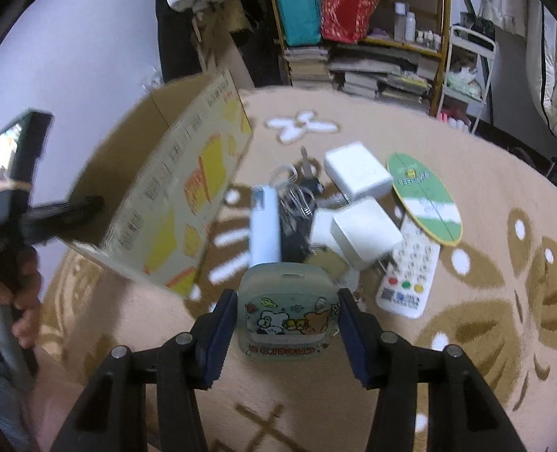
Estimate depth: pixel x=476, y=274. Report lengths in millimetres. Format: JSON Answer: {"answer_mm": 163}
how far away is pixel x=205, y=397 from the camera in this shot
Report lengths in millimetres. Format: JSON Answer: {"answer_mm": 156}
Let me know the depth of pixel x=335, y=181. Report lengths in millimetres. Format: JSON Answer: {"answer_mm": 244}
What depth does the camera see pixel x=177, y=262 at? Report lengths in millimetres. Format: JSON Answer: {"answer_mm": 193}
